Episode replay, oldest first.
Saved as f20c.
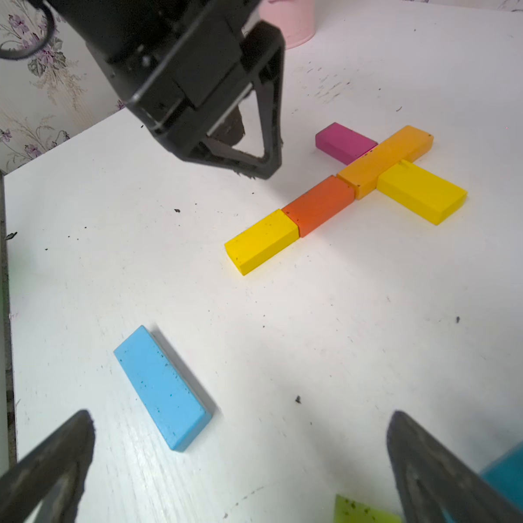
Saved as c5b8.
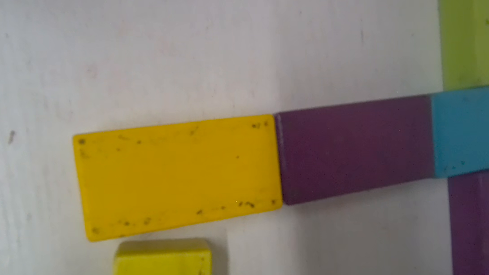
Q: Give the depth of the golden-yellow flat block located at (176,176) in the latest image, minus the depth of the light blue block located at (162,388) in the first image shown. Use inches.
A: -4.4 in
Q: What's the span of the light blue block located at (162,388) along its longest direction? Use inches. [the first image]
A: about 3.4 in
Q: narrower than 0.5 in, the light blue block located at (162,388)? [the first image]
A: no
